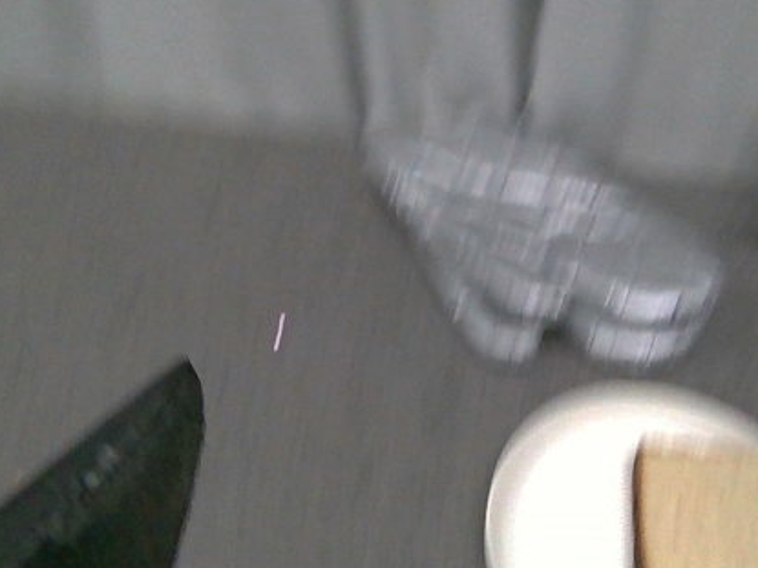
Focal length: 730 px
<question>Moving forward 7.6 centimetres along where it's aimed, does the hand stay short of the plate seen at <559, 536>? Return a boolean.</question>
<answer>true</answer>
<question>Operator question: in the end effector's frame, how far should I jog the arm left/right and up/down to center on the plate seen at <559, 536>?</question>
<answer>right by 5.9 centimetres, down by 25.7 centimetres</answer>
